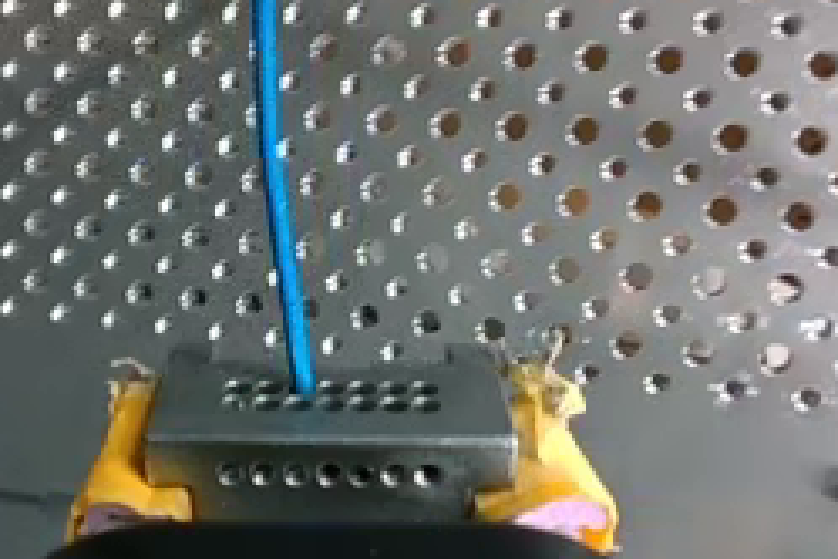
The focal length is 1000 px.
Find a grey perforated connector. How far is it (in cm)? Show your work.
Pixel: (324, 449)
Edge pixels: (149, 434), (513, 434)
Apparent span = 513 - 149 = 364 px
Actual span: about 4.2 cm
Depth = focal length * actual span / apparent span = 1000 * 4.2 / 364 = 11.5 cm
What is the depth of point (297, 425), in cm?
11.8
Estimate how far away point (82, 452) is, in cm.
36.0
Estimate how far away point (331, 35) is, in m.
0.308
